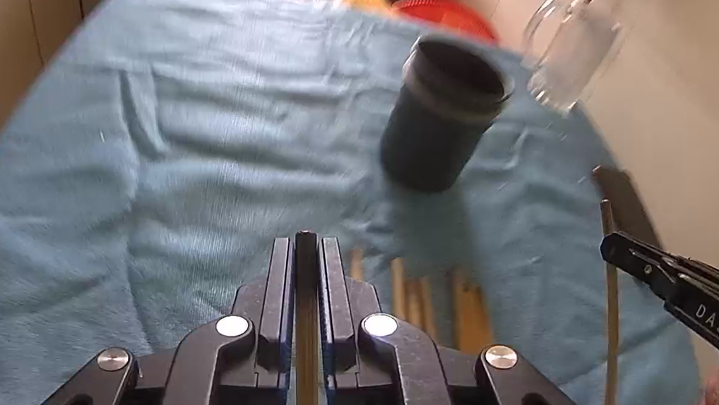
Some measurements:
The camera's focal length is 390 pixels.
Query: How much is the width of the dark perforated utensil holder? Round it. Tell me briefly.
Result: Approximately 7 centimetres.
Query: What's the depth to the blue cloth? Round it. Tell me briefly.
Result: The blue cloth sits about 31 centimetres away.
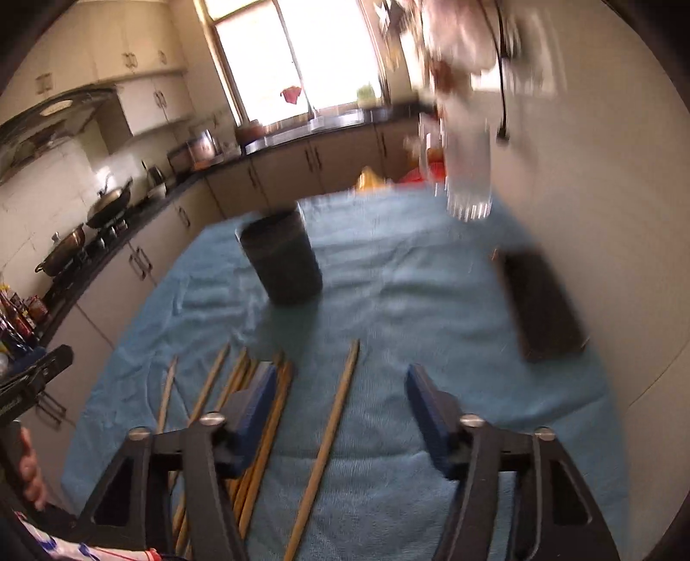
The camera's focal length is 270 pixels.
Query: How much is the width of the dark cup? Round it. Tell me briefly.
Result: Approximately 7 centimetres.
Query: What's the depth to the dark cup? Round it. Tell me briefly.
Result: The dark cup sits about 29 centimetres away.
